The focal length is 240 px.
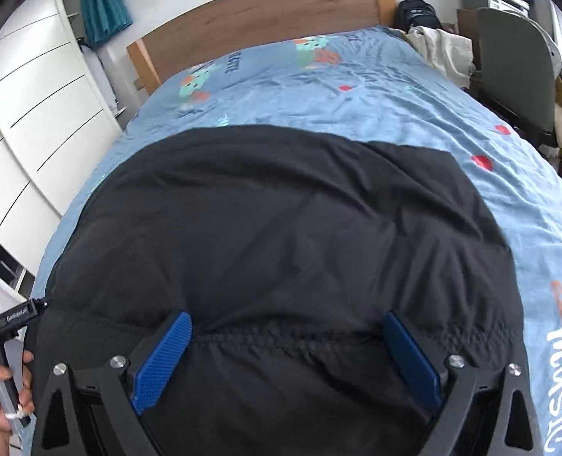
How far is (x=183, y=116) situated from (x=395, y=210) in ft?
2.87

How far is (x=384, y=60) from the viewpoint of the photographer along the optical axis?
691 mm

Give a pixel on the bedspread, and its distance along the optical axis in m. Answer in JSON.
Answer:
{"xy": [407, 97], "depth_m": 0.460}

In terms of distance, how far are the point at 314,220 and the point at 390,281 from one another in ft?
0.19

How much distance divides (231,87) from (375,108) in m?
0.64

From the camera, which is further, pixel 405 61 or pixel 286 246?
pixel 405 61

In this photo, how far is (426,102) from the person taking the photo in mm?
432

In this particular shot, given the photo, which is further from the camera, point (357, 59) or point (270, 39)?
point (270, 39)

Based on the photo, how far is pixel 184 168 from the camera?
0.17m

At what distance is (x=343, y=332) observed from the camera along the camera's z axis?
10.5 cm

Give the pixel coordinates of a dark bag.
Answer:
(418, 12)

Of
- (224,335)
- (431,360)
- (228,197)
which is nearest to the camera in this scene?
(431,360)

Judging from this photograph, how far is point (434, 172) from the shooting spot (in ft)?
0.54

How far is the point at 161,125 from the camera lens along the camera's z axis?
814mm

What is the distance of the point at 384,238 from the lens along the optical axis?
0.452ft

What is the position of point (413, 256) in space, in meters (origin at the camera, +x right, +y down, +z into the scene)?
(0.079, 0.016, 0.127)

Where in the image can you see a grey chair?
(519, 70)

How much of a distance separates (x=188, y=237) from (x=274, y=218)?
54 mm

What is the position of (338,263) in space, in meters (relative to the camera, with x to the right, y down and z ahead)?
(0.032, 0.020, 0.128)

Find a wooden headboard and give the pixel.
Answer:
(259,23)

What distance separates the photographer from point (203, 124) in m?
0.63
